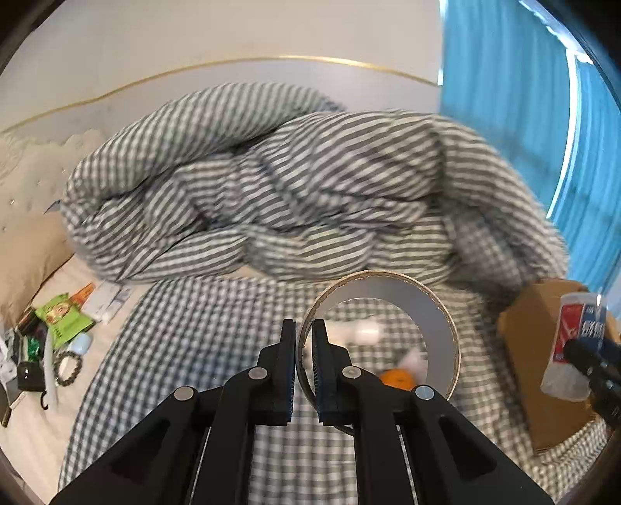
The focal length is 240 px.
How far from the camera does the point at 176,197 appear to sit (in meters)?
0.403

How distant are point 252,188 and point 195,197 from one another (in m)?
0.115

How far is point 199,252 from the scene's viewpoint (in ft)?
1.437

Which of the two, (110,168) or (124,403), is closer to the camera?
(124,403)

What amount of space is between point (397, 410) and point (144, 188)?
50.5 cm

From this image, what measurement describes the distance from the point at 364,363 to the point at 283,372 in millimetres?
302

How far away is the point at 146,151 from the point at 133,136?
38 mm

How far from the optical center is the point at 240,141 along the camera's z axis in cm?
41.6

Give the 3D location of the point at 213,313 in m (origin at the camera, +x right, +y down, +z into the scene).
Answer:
(-0.158, 0.086, 0.405)

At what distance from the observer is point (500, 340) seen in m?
0.339

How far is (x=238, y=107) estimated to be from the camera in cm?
35.1

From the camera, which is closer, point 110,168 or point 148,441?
point 148,441

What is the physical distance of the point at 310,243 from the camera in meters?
0.462

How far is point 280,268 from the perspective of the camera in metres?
0.458

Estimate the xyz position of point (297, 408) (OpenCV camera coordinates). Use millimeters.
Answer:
(-6, 186, 274)

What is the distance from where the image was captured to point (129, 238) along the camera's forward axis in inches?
15.05

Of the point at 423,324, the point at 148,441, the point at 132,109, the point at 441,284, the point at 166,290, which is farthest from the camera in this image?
the point at 132,109

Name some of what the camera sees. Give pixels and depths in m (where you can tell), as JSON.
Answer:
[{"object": "green packet", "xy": [62, 318]}, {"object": "white cylinder", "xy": [361, 332], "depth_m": 0.348}, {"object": "tape roll", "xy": [438, 322], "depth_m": 0.126}, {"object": "bead bracelet", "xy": [68, 365]}, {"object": "rumpled checked duvet", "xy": [279, 194], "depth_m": 0.417}]
